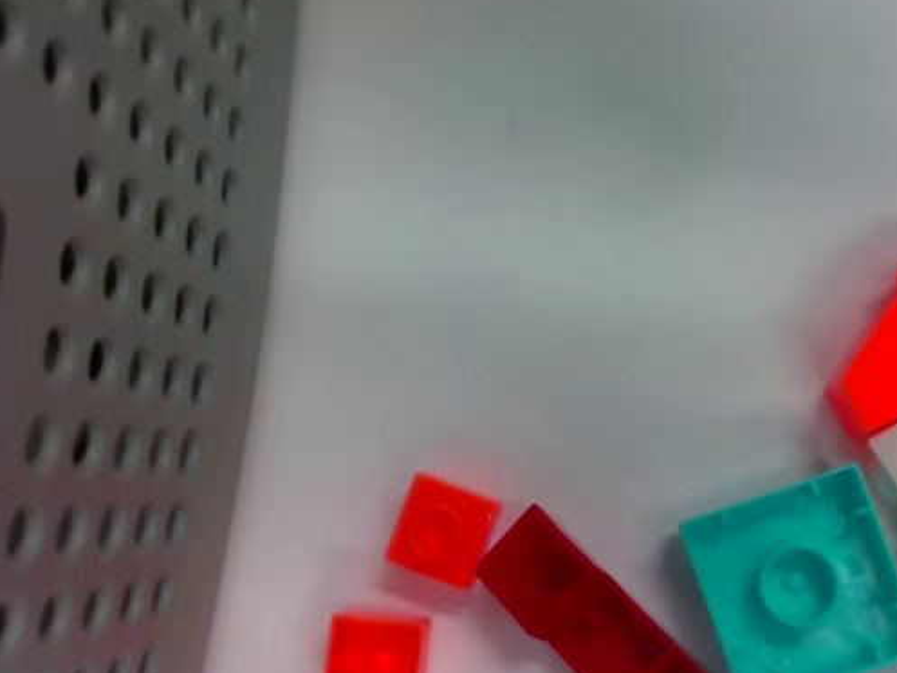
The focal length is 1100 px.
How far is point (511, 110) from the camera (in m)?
0.209
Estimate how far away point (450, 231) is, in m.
0.206
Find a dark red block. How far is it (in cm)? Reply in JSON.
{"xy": [560, 598], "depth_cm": 18.4}
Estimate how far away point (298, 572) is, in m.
0.196
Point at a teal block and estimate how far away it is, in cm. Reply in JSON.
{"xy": [809, 607], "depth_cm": 18.2}
